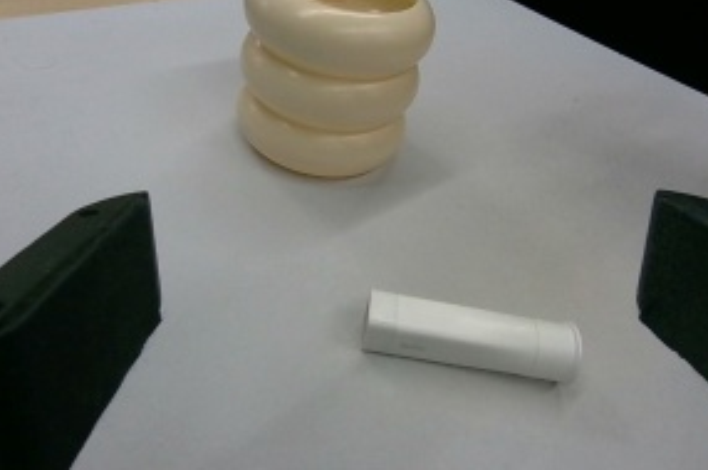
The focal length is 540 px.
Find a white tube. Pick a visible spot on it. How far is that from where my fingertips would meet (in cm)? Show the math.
Where the fingertips would meet: pixel (402, 209), depth ≈ 11.4 cm
White tube: pixel (431, 330), depth ≈ 22.1 cm
Ahead = object depth - fingertip depth = 22.1 - 11.4 = 10.7 cm
Right of the fingertips ≈ 2.1 cm
Down from the fingertips ≈ 5.7 cm
Distance = √(ahead² + right² + down²) = √(10.7² + 2.1² + 5.7²) = 12.3 cm
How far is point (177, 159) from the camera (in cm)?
30.5
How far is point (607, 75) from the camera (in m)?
0.529
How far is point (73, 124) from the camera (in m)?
0.312
